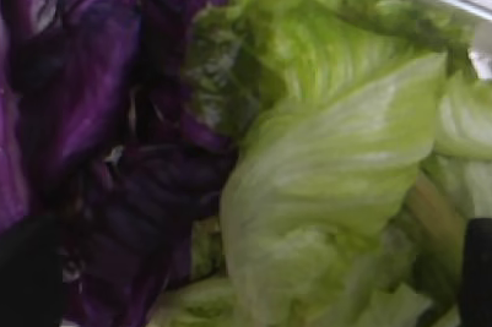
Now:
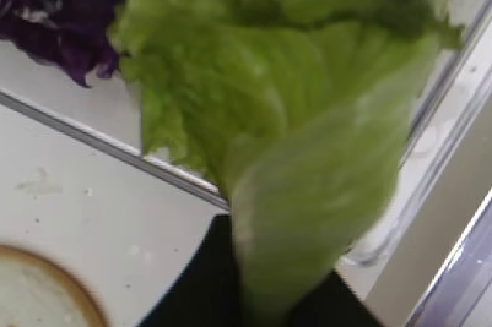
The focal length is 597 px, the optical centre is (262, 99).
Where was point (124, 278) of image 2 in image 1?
out of view
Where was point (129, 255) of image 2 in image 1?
out of view
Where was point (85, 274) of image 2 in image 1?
out of view
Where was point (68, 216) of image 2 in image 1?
out of view
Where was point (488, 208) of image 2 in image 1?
out of view
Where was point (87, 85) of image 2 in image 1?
out of view
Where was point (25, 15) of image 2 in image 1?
hidden
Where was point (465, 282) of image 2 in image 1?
out of view
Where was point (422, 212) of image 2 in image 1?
out of view
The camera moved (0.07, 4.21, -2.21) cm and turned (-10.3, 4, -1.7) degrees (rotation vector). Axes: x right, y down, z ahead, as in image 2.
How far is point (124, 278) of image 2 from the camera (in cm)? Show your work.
Same point in image 1: out of view, so can't triangulate
Estimated depth ≈ 24.5 cm
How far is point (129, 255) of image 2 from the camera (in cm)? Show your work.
Same point in image 1: out of view, so can't triangulate
Estimated depth ≈ 24.2 cm
